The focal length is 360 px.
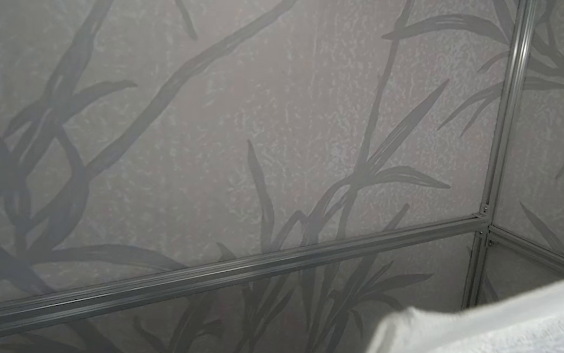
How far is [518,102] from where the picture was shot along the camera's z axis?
2.666 feet

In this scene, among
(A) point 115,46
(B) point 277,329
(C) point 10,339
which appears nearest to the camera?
(A) point 115,46

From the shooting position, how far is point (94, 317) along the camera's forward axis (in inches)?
24.08

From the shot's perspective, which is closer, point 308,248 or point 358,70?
point 358,70

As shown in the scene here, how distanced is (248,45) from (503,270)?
816 mm

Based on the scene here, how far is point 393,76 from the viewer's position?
70.2 centimetres

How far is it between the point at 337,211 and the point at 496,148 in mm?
474

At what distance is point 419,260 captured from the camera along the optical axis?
869 millimetres

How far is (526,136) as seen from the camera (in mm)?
801

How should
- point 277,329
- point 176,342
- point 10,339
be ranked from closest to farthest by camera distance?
point 10,339, point 176,342, point 277,329

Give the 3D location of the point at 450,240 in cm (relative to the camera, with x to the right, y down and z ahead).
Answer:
(44.4, 15.8, 89.5)

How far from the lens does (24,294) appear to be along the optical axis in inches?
22.44

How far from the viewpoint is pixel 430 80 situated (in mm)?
738

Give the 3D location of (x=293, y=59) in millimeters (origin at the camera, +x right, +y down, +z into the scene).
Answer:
(24, -182, 621)

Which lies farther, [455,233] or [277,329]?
[455,233]

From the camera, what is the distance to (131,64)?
0.544m

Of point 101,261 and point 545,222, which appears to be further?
point 545,222

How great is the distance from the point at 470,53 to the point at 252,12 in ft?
1.639

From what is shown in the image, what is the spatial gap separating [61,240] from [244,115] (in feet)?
0.987

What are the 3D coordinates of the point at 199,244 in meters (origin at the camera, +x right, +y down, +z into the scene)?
(-0.131, 0.107, 0.645)

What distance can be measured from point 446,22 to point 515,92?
269 millimetres

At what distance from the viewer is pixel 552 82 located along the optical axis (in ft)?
2.413

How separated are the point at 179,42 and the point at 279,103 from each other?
0.168 meters
